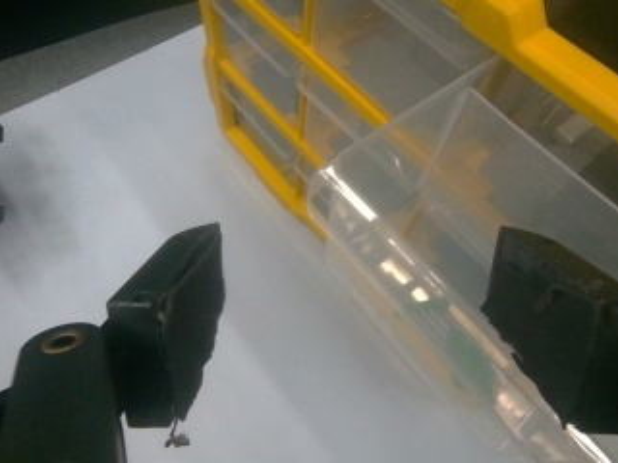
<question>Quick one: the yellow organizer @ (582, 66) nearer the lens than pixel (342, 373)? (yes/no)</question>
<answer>Yes.</answer>
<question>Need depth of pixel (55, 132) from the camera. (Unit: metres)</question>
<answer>0.503</answer>
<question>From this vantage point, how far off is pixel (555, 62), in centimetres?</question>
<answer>14.5</answer>
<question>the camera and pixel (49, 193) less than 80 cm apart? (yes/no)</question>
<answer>Yes.</answer>
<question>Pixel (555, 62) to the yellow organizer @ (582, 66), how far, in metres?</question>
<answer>0.009</answer>
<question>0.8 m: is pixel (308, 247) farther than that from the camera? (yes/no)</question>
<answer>No.</answer>
